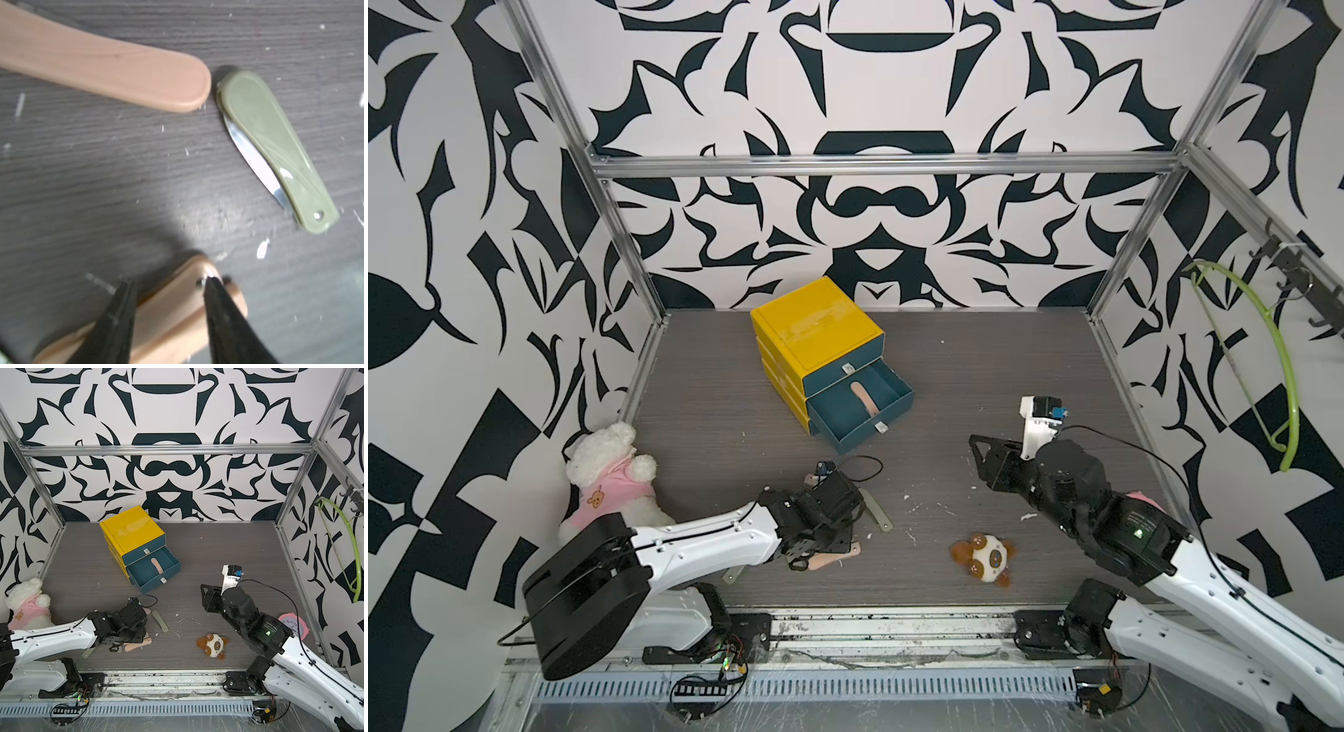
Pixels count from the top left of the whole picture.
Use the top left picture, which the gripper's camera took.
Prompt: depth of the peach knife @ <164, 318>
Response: approximately 10 cm

